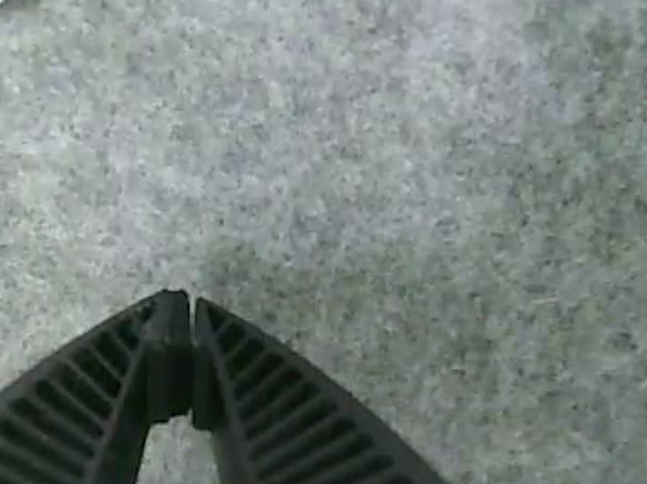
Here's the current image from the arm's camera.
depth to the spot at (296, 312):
14 centimeters
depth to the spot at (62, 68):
14 centimeters
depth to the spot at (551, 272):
14 centimeters
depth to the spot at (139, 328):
12 centimeters
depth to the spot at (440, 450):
14 centimeters
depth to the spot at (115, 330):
11 centimeters
